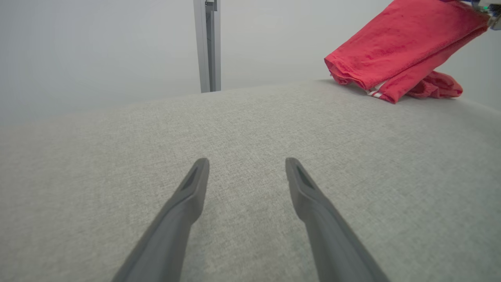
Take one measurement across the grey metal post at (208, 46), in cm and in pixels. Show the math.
Real size ≈ 6.6 cm
Opposite edges: (196, 46), (220, 46)
Size in pixels = 220 - 196 = 24 px
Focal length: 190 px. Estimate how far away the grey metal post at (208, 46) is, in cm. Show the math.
Depth = focal length · real size / size in pixels = 190 · 6.6 / 24 = 52.2 cm
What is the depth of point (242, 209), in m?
0.12
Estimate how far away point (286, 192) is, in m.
0.13
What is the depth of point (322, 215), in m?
0.07
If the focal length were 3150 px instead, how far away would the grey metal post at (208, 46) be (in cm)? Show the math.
Depth = focal length · real size / size in pixels = 3150 · 6.6 / 24 = 866.2 cm
